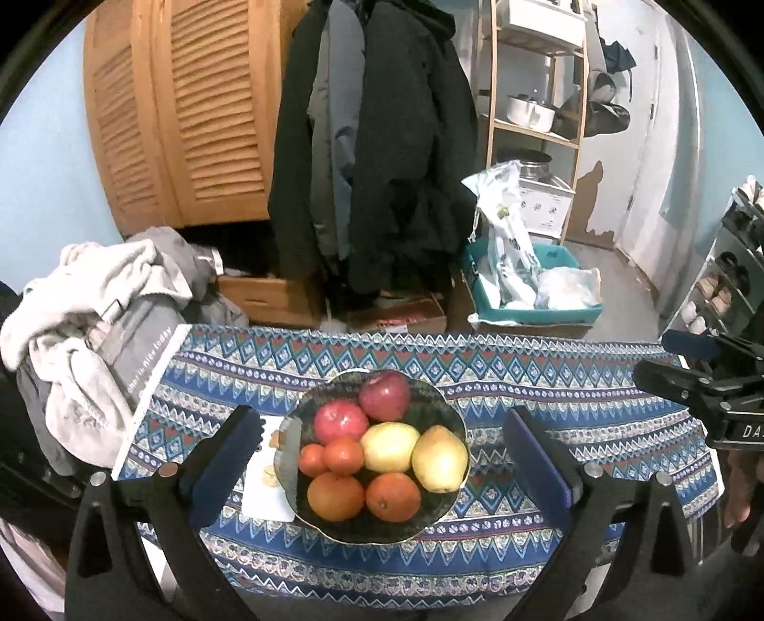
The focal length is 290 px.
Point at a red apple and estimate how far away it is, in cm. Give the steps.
Position in the image: (386, 395)
Edges: (358, 396), (410, 396)
Size in pixels = 410 - 358 = 52 px
Physical size ≈ 6.6 cm
Depth = focal length * physical size / size in pixels = 290 * 6.6 / 52 = 36.8 cm
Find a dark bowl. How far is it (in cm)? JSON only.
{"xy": [428, 408], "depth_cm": 38.4}
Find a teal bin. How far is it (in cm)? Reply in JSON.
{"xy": [550, 255], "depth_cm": 76.4}
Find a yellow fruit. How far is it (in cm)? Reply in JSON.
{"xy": [388, 443], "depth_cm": 32.7}
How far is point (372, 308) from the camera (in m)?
0.937
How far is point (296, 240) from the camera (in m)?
0.638
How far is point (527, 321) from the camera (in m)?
0.600
